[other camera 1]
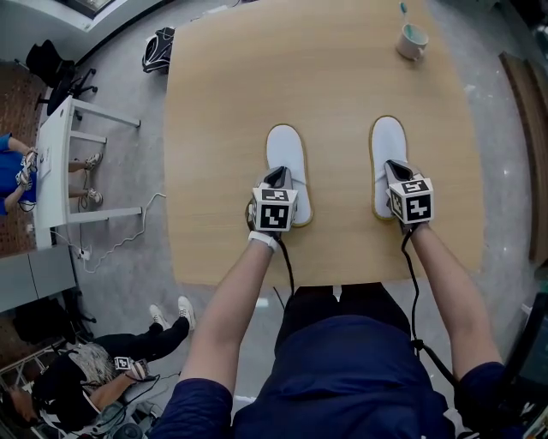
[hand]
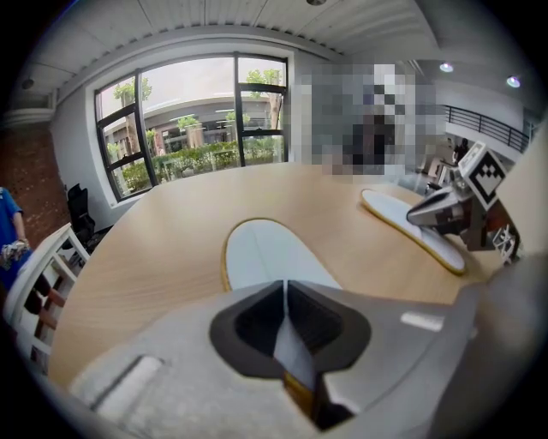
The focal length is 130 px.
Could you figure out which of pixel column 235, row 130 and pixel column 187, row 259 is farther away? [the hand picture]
pixel column 235, row 130
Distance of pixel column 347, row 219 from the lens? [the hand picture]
0.21 m
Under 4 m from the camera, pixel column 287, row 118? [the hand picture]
yep
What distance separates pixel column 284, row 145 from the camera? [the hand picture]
2.26 m
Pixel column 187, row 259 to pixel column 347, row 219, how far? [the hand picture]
0.25 m
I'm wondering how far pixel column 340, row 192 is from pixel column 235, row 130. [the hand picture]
2.17 m
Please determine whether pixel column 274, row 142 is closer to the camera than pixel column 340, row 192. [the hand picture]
nope
